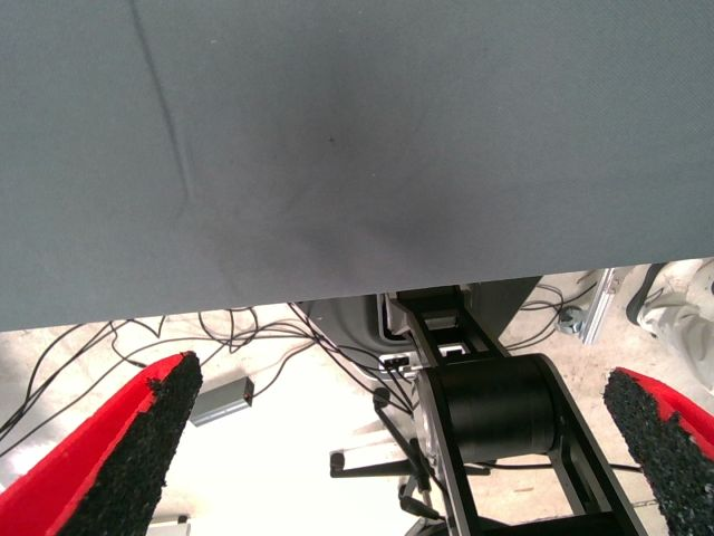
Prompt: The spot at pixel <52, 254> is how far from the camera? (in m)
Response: roughly 0.208m

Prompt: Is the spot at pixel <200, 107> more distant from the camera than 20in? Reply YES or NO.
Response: NO

